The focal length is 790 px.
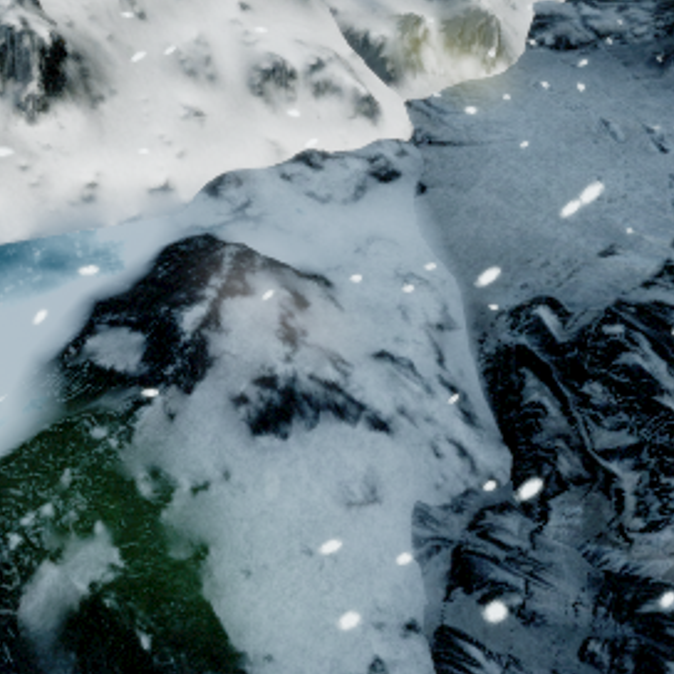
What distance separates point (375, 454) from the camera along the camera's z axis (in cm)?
468

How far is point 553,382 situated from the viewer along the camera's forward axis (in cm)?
503

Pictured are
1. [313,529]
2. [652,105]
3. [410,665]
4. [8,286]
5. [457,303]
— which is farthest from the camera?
[652,105]

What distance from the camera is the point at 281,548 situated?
4.12 m

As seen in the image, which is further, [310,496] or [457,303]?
[457,303]

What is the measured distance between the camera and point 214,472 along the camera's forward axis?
13.8 ft

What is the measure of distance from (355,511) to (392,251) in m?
2.25

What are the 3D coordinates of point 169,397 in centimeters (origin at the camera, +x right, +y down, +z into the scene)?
(-85, 27, 430)

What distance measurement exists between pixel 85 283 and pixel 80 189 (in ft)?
2.38

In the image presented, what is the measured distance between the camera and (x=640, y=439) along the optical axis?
4504 millimetres

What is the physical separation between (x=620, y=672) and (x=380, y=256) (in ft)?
10.2

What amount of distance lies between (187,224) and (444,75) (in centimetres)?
362

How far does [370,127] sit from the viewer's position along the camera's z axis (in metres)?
6.96

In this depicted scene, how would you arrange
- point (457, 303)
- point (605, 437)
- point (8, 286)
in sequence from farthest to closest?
point (457, 303)
point (8, 286)
point (605, 437)

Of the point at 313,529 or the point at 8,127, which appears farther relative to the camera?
the point at 8,127

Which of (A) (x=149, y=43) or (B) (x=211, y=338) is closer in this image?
(B) (x=211, y=338)

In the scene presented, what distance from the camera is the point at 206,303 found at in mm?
4637

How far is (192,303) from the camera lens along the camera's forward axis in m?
4.64

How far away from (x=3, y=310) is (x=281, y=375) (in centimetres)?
182

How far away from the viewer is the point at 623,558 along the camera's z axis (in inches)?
163

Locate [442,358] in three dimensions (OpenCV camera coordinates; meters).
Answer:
(0.70, 0.11, 5.35)

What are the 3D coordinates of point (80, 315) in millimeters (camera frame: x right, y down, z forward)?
(-1515, -161, 4870)

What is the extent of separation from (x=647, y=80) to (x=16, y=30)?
657 cm
